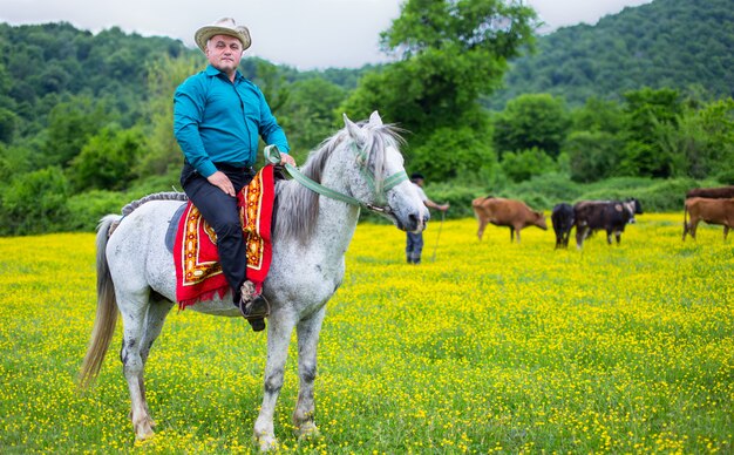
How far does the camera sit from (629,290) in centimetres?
1330

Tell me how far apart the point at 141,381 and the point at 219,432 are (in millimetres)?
998

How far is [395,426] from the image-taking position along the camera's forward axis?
616 centimetres

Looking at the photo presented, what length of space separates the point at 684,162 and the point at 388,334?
4674 centimetres

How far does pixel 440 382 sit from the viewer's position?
7523mm

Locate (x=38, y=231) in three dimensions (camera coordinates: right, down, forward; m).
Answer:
(-19.17, 0.24, 34.09)

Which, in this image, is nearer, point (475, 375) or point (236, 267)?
point (236, 267)

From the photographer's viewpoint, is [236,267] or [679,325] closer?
[236,267]

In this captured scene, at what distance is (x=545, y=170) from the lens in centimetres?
7731

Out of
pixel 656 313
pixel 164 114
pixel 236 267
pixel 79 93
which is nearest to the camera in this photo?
pixel 236 267

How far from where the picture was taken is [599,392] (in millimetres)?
7016

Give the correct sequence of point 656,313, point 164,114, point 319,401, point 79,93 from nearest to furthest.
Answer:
1. point 319,401
2. point 656,313
3. point 164,114
4. point 79,93

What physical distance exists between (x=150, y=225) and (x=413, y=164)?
48.4m

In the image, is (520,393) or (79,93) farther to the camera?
(79,93)

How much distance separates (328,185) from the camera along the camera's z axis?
544cm

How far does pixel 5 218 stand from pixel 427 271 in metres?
27.2

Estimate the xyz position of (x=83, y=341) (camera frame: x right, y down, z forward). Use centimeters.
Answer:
(-488, 197, 1009)

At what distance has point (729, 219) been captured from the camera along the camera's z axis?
21172mm

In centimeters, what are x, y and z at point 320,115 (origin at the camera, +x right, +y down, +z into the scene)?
(-574, -1388, 7250)

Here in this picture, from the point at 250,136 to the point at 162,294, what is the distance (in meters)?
1.95

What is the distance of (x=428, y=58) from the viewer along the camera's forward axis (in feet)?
171

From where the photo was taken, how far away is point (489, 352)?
898 cm

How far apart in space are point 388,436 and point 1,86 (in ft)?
215
